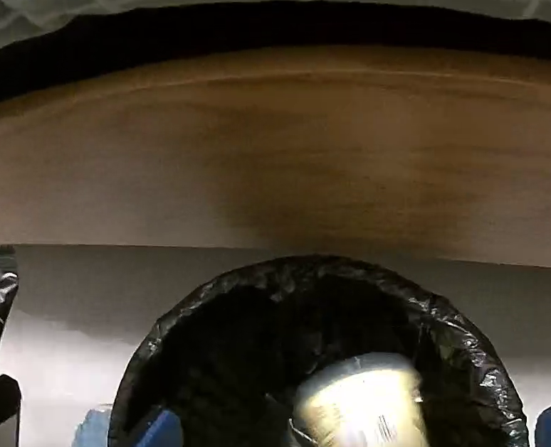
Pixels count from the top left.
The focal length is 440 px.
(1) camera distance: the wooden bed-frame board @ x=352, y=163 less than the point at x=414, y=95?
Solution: no
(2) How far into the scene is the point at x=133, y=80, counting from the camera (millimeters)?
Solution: 154 millimeters
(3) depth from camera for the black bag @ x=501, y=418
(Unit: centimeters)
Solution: 21.2 centimeters
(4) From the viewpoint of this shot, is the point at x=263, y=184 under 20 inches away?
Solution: yes
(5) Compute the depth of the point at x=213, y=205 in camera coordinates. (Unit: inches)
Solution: 9.5 inches
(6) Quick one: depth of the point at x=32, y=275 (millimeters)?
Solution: 681 millimeters
